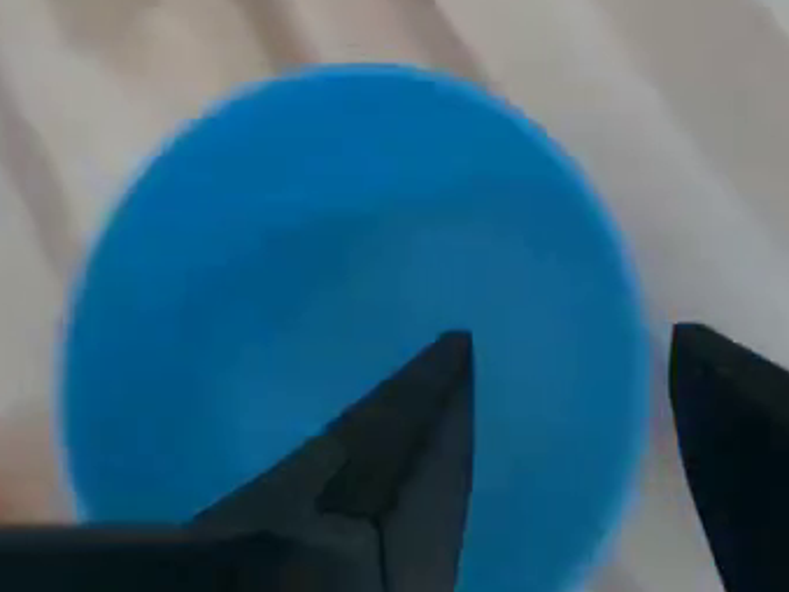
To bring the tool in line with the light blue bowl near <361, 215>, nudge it left.
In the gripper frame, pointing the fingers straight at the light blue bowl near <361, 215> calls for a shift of 0.06 meters to the left and 0.02 meters down.
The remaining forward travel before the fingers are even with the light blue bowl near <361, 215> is 0.13 meters.
